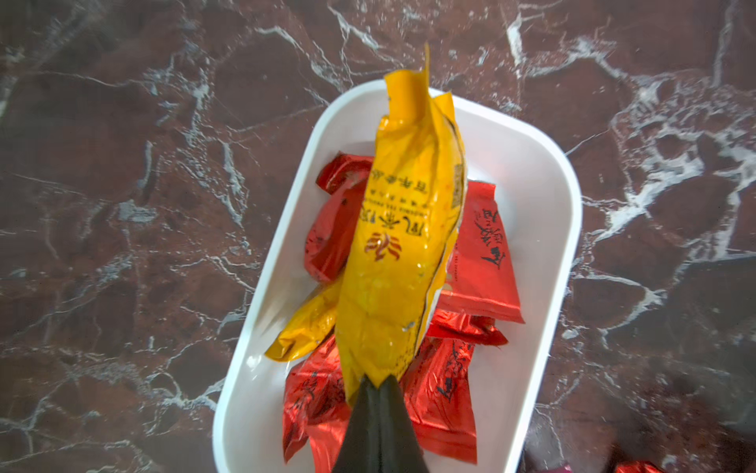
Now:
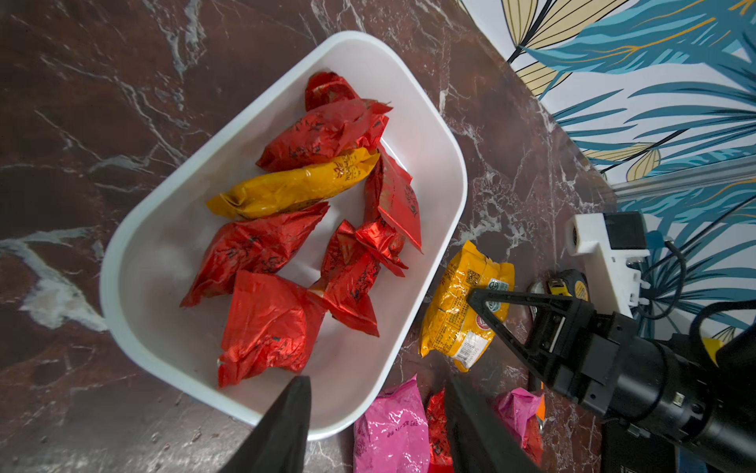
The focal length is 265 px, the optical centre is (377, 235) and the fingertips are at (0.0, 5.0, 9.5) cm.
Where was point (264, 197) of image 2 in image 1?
[303, 334]
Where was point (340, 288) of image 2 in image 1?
[419, 397]
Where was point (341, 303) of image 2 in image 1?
[424, 416]
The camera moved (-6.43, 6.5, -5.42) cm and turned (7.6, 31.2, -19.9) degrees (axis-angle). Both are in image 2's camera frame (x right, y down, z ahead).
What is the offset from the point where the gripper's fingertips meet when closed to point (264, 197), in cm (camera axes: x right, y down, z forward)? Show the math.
Same point in image 1: (303, 334)
Lens distortion: small
Corrected for the turn = (303, 334) rotated by (-7.6, -31.2, 19.9) degrees = (18, 353)
Parallax in x = 18 - 264 = -246 px
Pixels from centre = 18 - 377 = -359 px
Depth = (focal length * move right - pixels from centre * move ahead) / parallax = (265 * (-6.43) - (-359) * (-5.42)) / (-246) = (-1703.95 - 1945.78) / (-246) = -3649.73 / (-246) = 14.8 cm
Right of the camera = (x - centre x) * depth / focal length = (264 - 377) * 14.8 / 265 = -6.3 cm
Down from the camera = (y - centre y) * depth / focal length = (197 - 235) * 14.8 / 265 = -2.1 cm
From the fingertips = (right, down, depth) - fingertips = (-6.3, -2.1, 14.8) - (0.0, 5.0, 9.5) = (-6.3, -7.1, 5.3) cm
Between the fingers? no
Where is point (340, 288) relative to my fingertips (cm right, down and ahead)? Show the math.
Same point in image 1: (419, 397)
Lens distortion: small
Corrected for the turn = (419, 397) rotated by (-7.6, -31.2, 19.9) degrees = (184, 455)
Parallax in y = 455 - 288 = 167 px
Pixels from centre = 455 - 235 = 220 px
Depth = (focal length * move down - pixels from centre * move ahead) / parallax = (265 * 6.5 - 220 * (-5.42)) / 167 = (1722.5 - (-1192.4)) / 167 = 2914.9 / 167 = 17.5 cm
Right of the camera ≈ -2.4 cm
Down from the camera ≈ 3.3 cm
From the fingertips = (right, down, depth) - fingertips = (-2.4, 3.3, 17.5) - (0.0, 5.0, 9.5) = (-2.4, -1.7, 8.0) cm
Between the fingers? no
